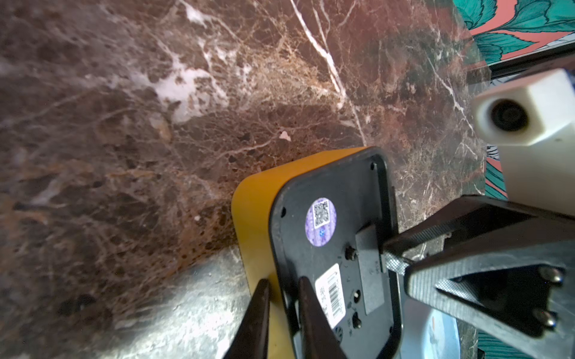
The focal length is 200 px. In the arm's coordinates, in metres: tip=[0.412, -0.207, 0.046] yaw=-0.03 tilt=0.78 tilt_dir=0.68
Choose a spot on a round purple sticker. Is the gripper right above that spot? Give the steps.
Round purple sticker: pixel (320, 218)
Where the gripper would land: (282, 288)
Gap right in the image ≈ 0.019 m
Gap up in the image ≈ 0.030 m
Image right, in the arm's axes = (cos(yaw), sin(yaw)) = (cos(-0.03), sin(-0.03)) = (1.000, -0.030)
Image up, in the arm's axes = (-sin(yaw), cos(yaw)) = (0.030, 1.000)
Move = gap right · image right + gap up · image up = 0.019 · (1.000, -0.030) + 0.030 · (0.030, 1.000) = (0.020, 0.029) m
Goal = tip + move = (0.412, -0.207) + (0.020, 0.029) = (0.432, -0.178) m
Distance to move = √(0.020² + 0.029²) = 0.035 m
Lined up (within 0.02 m)? 0.035 ≥ 0.02, so no
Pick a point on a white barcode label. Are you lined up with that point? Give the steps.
White barcode label: pixel (328, 283)
Where the gripper would land: (282, 288)
Gap right in the image ≈ 0.027 m
Gap up in the image ≈ -0.004 m
Image right, in the arm's axes = (cos(yaw), sin(yaw)) = (cos(-0.03), sin(-0.03)) = (1.000, -0.030)
Image up, in the arm's axes = (-sin(yaw), cos(yaw)) = (0.030, 1.000)
Move = gap right · image right + gap up · image up = 0.027 · (1.000, -0.030) + (-0.004) · (0.030, 1.000) = (0.027, -0.005) m
Goal = tip + move = (0.412, -0.207) + (0.027, -0.005) = (0.439, -0.212) m
Distance to move = √(0.027² + (-0.005)²) = 0.027 m
Lined up (within 0.02 m)? 0.027 ≥ 0.02, so no
